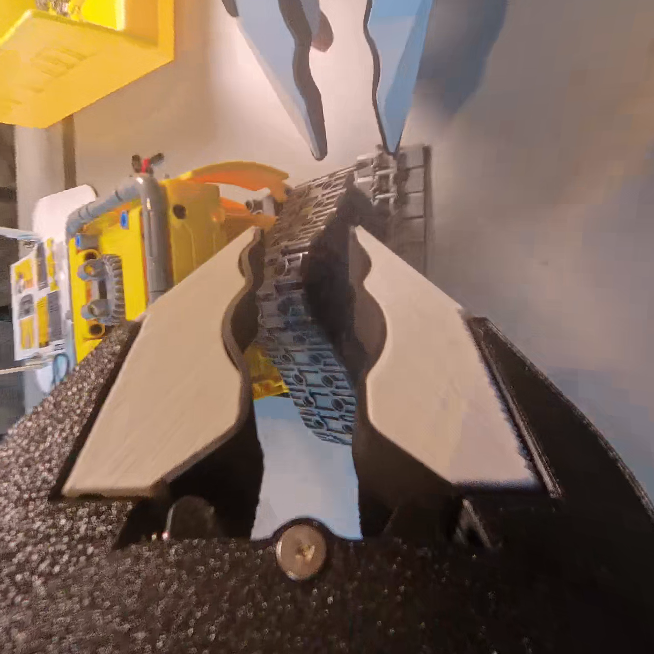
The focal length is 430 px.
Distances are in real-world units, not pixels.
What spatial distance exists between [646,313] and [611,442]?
0.166ft

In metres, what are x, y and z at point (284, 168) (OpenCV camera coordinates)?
(-0.027, -0.100, 0.258)

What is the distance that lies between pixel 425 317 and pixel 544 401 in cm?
2.8

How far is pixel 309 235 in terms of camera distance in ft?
0.526

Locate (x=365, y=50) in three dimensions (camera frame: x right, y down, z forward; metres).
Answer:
(0.020, -0.149, 0.215)

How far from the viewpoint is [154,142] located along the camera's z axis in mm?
339

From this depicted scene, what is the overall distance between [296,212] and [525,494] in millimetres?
140

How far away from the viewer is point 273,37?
0.154m

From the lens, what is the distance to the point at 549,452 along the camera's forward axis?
0.072m

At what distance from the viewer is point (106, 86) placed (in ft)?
1.170

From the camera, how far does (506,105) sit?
17.8cm

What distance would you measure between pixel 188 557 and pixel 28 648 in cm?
1.7

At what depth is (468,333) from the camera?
93 mm

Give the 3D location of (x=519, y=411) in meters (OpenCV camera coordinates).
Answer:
(0.033, 0.014, 0.078)

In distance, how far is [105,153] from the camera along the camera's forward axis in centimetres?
38.8

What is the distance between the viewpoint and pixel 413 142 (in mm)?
205
